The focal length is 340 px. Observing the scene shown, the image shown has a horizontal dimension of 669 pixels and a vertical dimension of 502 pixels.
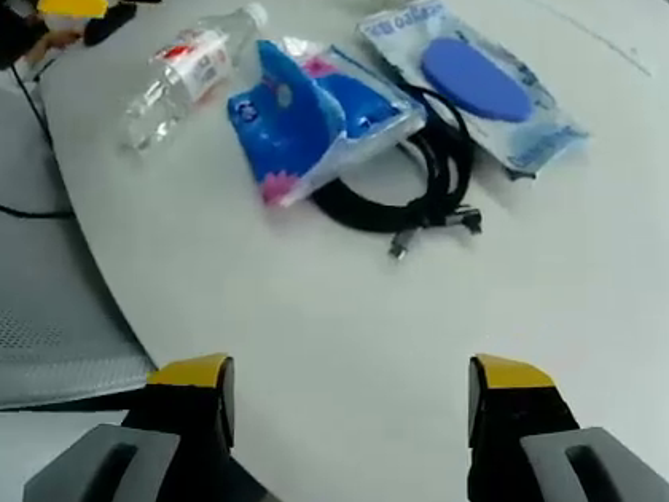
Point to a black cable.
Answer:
[413, 179]

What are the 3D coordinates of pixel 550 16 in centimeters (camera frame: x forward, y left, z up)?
(28.8, -28.0, 29.1)

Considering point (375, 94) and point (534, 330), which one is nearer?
point (534, 330)

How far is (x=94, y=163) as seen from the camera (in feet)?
0.823

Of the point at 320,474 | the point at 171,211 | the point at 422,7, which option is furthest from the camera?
the point at 422,7

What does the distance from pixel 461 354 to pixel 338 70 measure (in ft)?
0.709

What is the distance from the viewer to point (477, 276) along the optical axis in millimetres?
191

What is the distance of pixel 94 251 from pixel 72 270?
0.035 metres

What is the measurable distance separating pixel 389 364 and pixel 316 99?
162 millimetres

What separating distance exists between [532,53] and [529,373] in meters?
0.330

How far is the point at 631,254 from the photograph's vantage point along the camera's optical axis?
18.1 centimetres

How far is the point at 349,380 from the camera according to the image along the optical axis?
0.177m

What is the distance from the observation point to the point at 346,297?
194mm

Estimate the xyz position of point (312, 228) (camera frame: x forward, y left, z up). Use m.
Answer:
(0.211, 0.013, 0.014)

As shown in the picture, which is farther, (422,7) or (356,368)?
(422,7)

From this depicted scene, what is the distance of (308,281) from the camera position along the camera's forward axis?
19.9cm

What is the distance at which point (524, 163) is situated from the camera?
0.184 meters

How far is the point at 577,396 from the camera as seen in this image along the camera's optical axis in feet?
0.512
